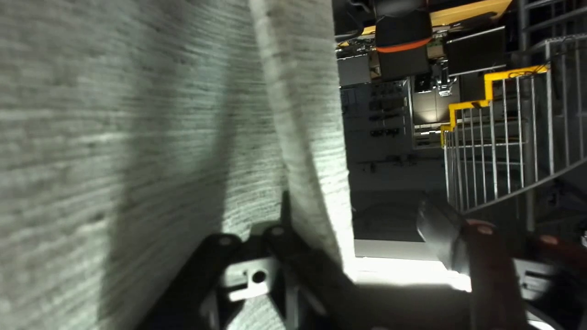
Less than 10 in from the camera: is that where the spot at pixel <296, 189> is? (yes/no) Yes.
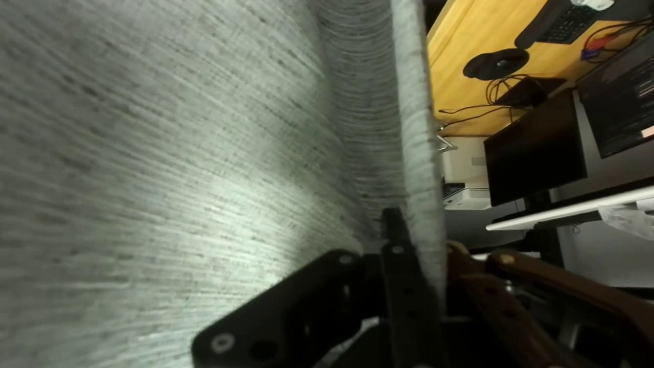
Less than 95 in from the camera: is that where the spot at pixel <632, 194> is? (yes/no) Yes.
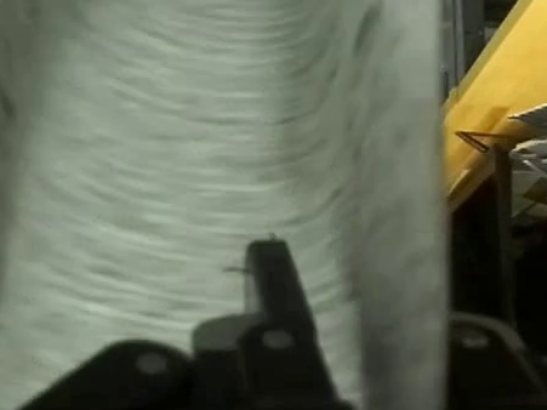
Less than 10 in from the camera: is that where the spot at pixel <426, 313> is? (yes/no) Yes.
